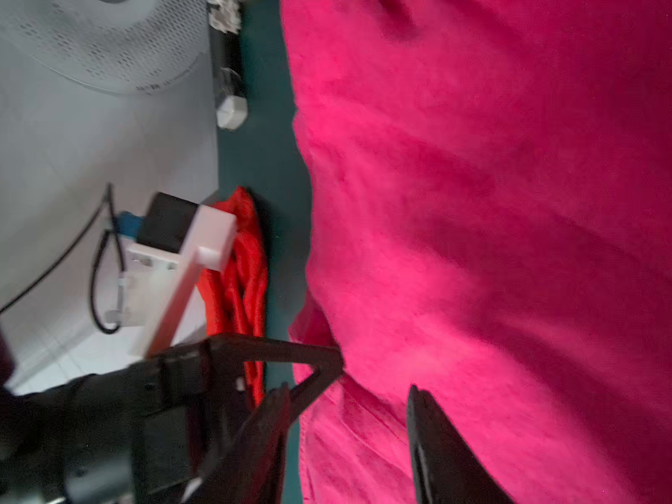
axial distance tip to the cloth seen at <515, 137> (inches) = 1.3
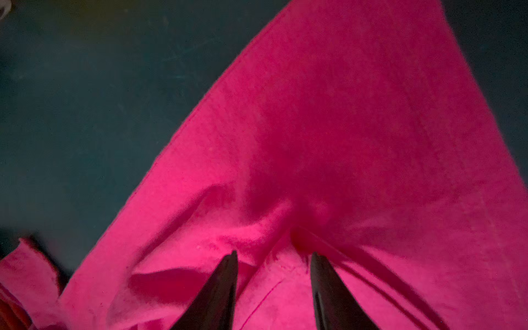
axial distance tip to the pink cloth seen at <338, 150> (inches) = 1.0
